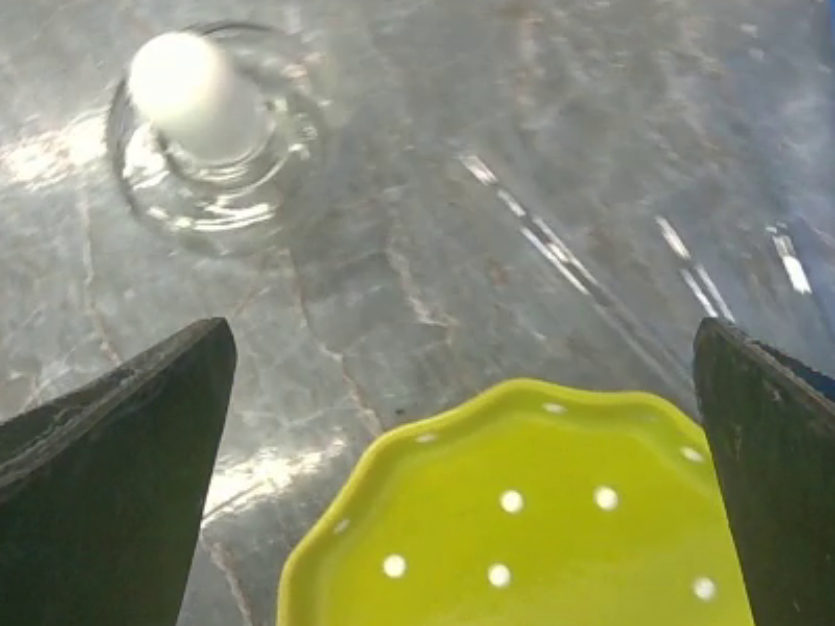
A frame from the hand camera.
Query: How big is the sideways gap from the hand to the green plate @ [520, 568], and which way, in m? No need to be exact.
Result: 0.02 m right
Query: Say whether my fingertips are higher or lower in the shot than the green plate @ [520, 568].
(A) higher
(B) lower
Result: (A) higher
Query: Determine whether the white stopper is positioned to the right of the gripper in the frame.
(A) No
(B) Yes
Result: (A) No
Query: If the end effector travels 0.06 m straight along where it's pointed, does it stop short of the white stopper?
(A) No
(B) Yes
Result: (B) Yes
